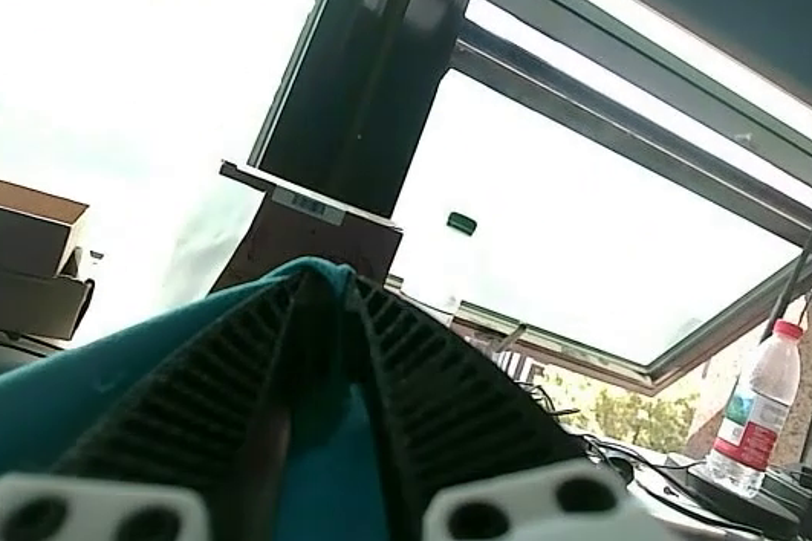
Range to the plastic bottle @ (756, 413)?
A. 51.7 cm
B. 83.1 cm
B. 83.1 cm
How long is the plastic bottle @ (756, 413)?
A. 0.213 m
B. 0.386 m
A. 0.213 m
